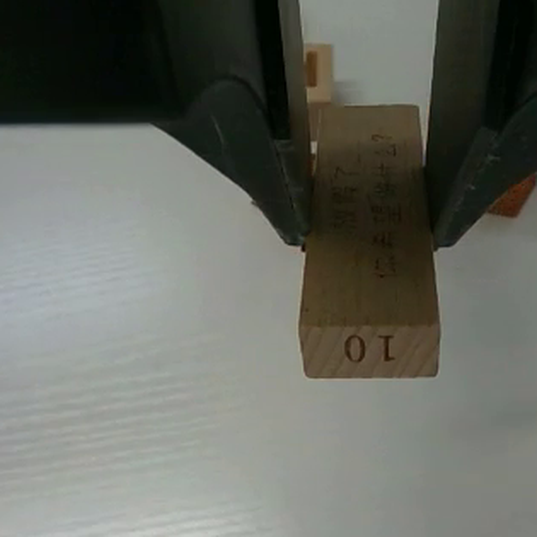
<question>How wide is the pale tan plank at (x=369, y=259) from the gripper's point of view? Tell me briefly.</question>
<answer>I'd estimate 1.0 inches.</answer>
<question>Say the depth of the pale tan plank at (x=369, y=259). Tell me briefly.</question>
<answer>It's roughly 5.0 inches from the lens.</answer>
